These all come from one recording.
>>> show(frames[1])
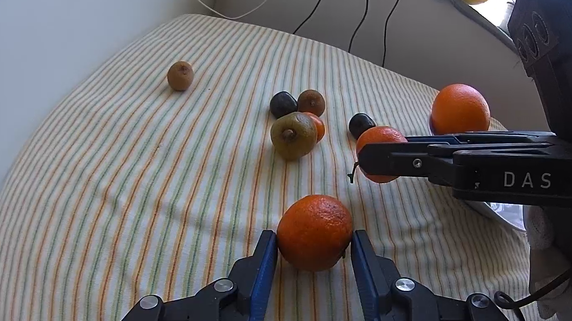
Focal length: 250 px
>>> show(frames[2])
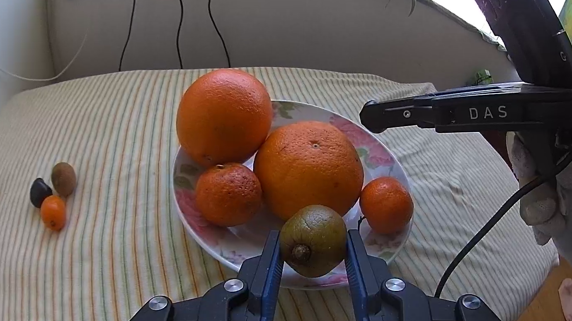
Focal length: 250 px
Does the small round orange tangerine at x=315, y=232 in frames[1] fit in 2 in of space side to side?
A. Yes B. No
A. Yes

